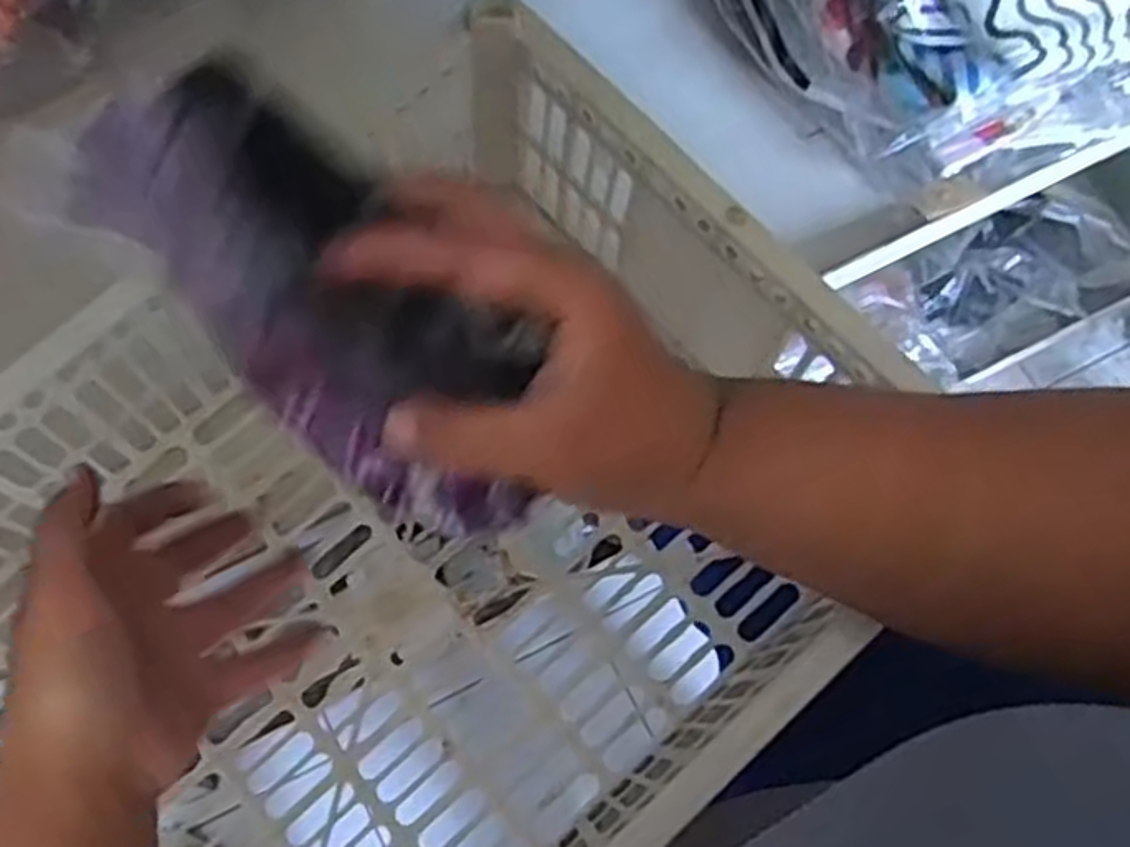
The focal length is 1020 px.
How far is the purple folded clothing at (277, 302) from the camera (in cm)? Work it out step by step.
Endpoints: (91, 123), (530, 506)
Actual size ~ 17.5 cm
Size in pixels = sqrt((530 - 91)**2 + (506 - 123)**2) = 583 px
Distance = focal length * actual size / size in pixels = 1020 * 17.5 / 583 = 30.6 cm
